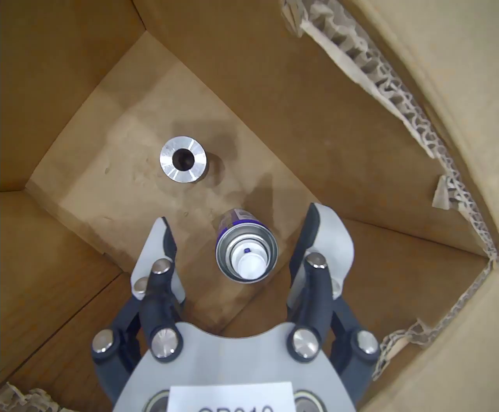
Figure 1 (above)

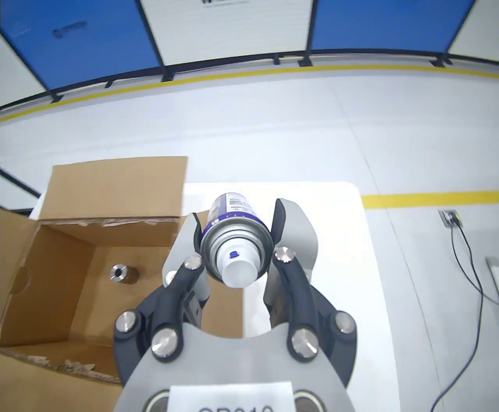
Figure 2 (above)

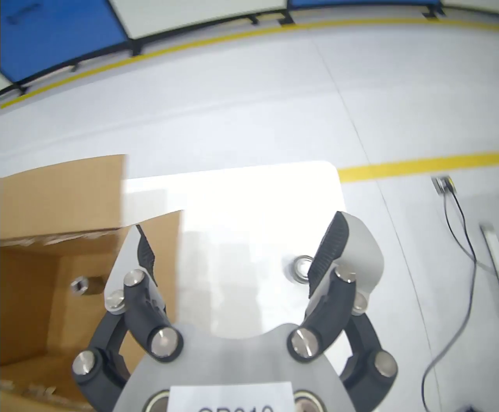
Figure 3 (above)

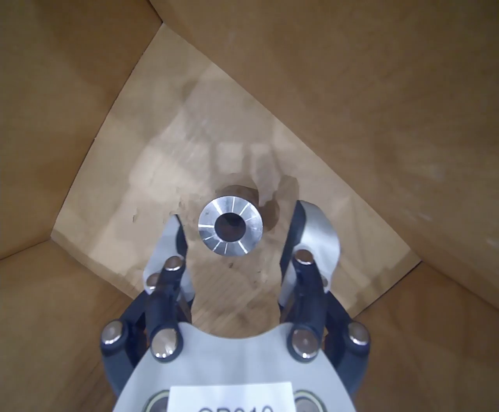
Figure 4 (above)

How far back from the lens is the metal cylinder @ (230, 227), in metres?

around 0.117m

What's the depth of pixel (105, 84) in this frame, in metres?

around 0.123m

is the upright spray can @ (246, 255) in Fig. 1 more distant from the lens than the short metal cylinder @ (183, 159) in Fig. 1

nope

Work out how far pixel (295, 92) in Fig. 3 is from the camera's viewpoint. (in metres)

around 1.340m

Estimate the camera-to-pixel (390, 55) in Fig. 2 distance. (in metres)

around 1.811m

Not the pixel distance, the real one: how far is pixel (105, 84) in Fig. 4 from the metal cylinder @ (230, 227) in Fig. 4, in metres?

around 0.132m

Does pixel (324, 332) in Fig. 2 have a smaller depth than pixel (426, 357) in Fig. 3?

yep

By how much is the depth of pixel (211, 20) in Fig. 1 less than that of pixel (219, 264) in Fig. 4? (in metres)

0.074m

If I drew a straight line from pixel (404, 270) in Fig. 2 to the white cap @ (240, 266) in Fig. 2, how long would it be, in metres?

around 1.153m

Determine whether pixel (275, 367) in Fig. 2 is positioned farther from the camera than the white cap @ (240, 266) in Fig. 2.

nope

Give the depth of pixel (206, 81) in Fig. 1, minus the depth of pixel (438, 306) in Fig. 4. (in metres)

0.054m

